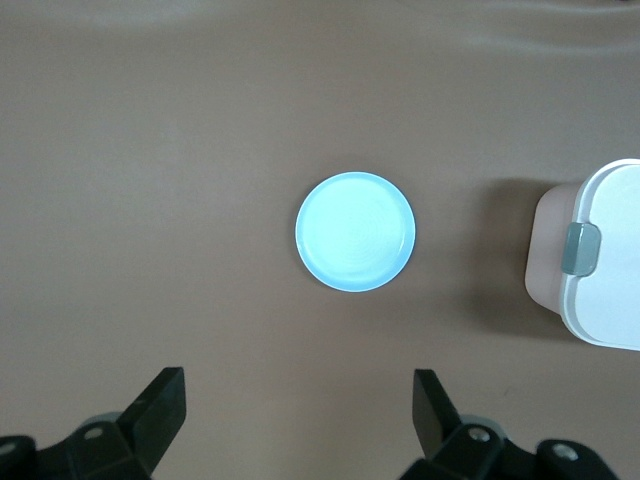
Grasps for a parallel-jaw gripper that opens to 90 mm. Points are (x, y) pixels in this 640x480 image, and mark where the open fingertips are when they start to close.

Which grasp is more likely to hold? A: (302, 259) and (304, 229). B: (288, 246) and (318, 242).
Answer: B

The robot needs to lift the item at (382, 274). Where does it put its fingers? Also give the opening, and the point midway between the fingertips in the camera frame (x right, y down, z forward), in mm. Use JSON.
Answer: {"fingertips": [[386, 236], [424, 232]], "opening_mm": 61, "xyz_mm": [131, -16, 619]}

